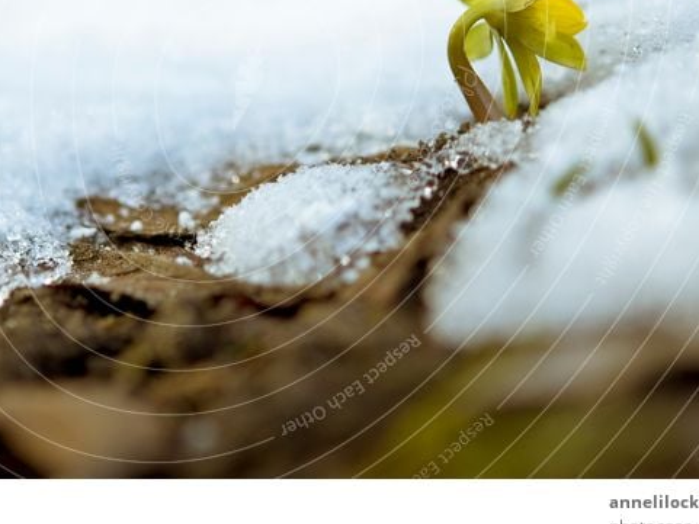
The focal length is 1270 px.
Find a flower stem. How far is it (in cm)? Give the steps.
Position in the image: (468, 73)
Edge pixels: (458, 19), (484, 122)
Apparent size = sqrt((484 - 458)^2 + (122 - 19)^2) = 106 px
True size ≈ 2.0 cm
Distance = focal length * true size / apparent size = 1270 * 2.0 / 106 = 24.0 cm
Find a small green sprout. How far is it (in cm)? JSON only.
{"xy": [520, 15], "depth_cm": 22.5}
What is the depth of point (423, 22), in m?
0.254
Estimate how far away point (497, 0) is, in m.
0.226
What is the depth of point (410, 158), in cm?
23.3
